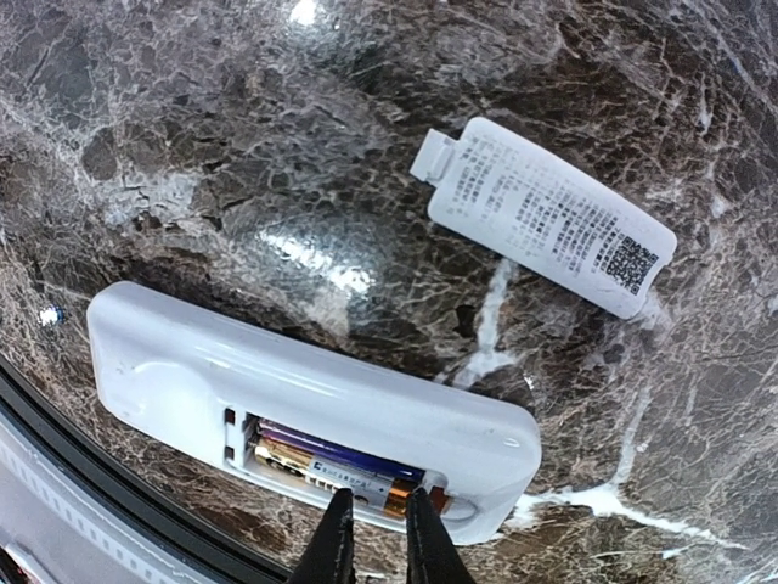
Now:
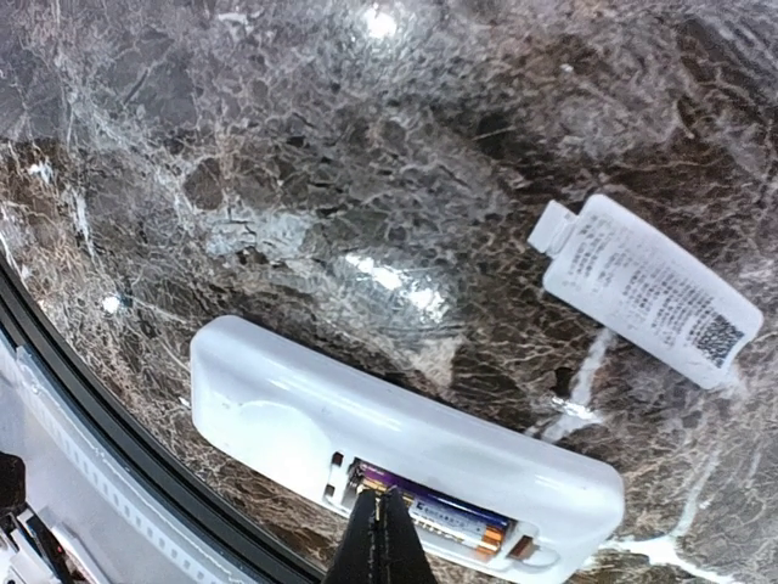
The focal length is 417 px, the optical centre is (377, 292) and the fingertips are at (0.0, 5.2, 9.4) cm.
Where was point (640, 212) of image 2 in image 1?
[528, 135]
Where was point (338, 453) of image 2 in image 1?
[229, 409]
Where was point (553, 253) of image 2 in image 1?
[435, 181]
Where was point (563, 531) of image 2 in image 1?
[474, 478]
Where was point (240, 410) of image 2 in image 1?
[133, 374]
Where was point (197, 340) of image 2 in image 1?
[91, 307]
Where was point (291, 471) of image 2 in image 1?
[191, 436]
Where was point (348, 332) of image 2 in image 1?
[241, 289]
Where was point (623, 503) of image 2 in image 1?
[539, 445]
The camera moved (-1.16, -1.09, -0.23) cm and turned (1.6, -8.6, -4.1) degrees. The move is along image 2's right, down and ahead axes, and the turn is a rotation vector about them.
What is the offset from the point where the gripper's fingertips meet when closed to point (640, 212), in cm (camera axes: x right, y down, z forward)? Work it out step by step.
In image 1: (528, 135)
Lens distortion: large, but it mostly cancels out here
Corrected for the turn = (528, 135) rotated by (-1.6, 8.6, 4.1) degrees = (613, 152)
Shift in y = 152 - 212 = -60 px
Pixels from centre = 152 - 292 = -140 px
Depth = (focal length * move down - pixels from centre * move ahead) / shift = (417 * (-1.09) - (-140) * (-0.23)) / (-60) = (-454.53 - 32.2) / (-60) = -486.73 / (-60) = 8.1 cm
Right of the camera: about 6.0 cm
Down from the camera: about -1.8 cm
From the fingertips = (right, down, depth) - fingertips = (6.0, -1.8, 8.1) - (0.0, 5.2, 9.4) = (6.0, -7.0, -1.3) cm
Between the fingers? no
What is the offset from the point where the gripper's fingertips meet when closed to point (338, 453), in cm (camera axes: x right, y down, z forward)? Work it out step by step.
In image 1: (229, 409)
Lens distortion: too large to triangulate
Depth by eye: about 10.2 cm
Right of the camera: about -1.0 cm
Down from the camera: about 4.1 cm
From the fingertips = (right, down, depth) - fingertips = (-1.0, 4.1, 10.2) - (0.0, 5.2, 9.4) = (-1.0, -1.1, 0.8) cm
Between the fingers? maybe
